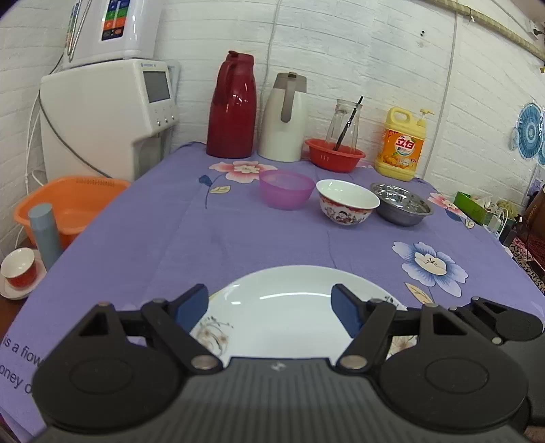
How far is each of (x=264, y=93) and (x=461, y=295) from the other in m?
0.763

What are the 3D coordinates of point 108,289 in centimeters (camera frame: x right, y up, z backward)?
(-18.1, -6.6, -21.6)

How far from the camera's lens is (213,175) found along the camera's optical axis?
0.519m

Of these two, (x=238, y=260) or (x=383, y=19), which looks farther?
(x=383, y=19)

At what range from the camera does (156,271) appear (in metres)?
0.257

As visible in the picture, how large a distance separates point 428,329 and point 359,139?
860 mm

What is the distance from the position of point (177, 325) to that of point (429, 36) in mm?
1072

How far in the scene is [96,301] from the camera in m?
0.199

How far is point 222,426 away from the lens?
3.8cm

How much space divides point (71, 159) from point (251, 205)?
0.631 metres

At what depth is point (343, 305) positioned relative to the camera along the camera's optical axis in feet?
0.400

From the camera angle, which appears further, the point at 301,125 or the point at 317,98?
the point at 317,98

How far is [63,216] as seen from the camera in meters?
0.561

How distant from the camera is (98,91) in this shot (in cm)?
47.4

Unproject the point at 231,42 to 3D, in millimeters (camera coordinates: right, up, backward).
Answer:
(-157, 587, -644)

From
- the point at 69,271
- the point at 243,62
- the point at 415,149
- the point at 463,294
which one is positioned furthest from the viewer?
the point at 415,149

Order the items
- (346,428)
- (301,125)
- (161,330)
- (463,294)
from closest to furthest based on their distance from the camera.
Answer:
1. (346,428)
2. (161,330)
3. (463,294)
4. (301,125)

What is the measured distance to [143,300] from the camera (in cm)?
21.9

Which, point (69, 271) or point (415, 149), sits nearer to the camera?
point (69, 271)

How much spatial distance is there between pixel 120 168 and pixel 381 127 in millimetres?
856

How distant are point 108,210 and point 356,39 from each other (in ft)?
2.784

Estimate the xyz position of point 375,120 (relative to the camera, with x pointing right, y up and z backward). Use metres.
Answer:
(0.332, 0.371, -0.792)

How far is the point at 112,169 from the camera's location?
0.598m
